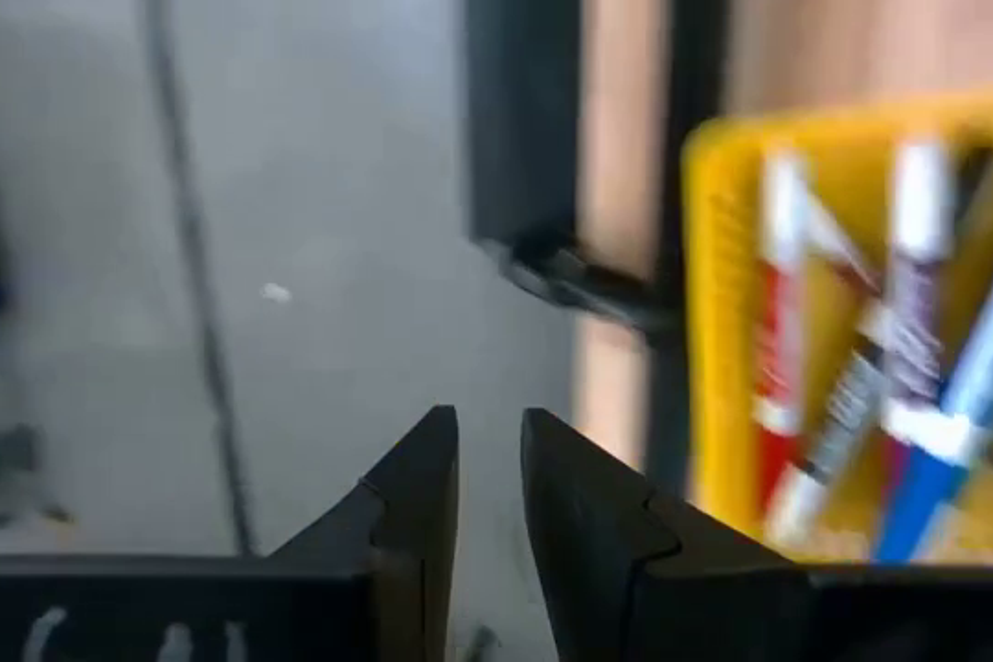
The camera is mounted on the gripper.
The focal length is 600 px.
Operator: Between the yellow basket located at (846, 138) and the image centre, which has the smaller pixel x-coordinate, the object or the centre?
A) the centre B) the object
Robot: A) the centre
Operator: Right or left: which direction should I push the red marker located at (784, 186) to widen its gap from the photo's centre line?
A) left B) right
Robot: B) right
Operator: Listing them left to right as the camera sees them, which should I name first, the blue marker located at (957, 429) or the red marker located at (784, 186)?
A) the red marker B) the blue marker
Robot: A) the red marker
